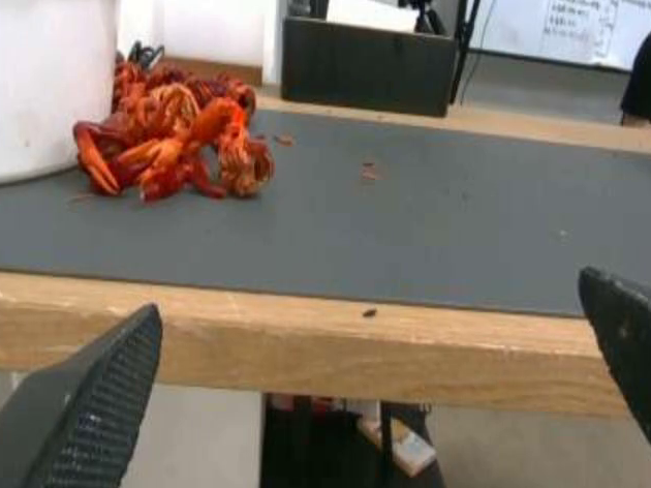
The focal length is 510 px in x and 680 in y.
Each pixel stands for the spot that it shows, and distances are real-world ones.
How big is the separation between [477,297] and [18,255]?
19.3 centimetres

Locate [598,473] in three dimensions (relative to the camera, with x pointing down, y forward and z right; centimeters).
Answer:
(48.0, 138.4, 76.4)

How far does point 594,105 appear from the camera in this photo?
9.816ft

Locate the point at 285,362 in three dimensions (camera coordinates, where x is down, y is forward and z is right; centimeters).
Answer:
(3.3, 18.7, -1.5)

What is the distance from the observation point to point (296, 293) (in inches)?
8.06

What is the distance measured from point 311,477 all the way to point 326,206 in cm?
97.9

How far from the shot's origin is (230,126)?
0.304 metres

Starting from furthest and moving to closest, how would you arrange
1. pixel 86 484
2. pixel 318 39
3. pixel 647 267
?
pixel 318 39
pixel 647 267
pixel 86 484

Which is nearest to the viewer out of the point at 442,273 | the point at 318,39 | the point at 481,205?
the point at 442,273

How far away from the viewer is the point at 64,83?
0.275 m

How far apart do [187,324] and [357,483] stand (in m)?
1.079

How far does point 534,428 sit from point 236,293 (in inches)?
60.25

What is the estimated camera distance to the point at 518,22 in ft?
8.741

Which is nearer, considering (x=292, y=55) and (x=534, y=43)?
(x=292, y=55)

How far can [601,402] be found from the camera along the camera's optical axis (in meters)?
0.195

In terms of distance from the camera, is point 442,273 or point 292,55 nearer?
point 442,273

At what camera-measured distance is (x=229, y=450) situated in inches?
39.77

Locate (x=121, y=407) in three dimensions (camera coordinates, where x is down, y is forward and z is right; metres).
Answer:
(0.023, 0.094, -0.038)

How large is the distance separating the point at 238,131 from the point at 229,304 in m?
0.129

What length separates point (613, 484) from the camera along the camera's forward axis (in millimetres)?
1352

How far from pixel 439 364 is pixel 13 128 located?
9.10 inches

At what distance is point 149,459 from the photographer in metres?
1.011
